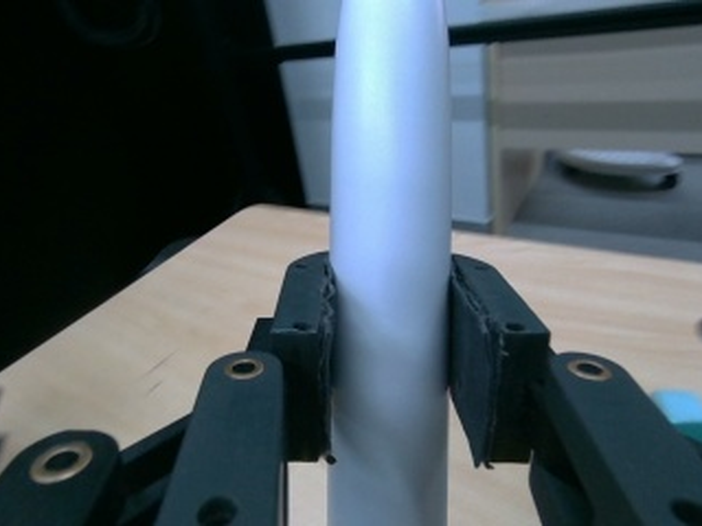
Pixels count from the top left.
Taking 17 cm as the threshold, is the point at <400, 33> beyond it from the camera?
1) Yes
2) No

2)

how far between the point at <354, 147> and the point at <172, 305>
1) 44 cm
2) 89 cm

1)

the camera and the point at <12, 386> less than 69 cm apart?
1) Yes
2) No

1)

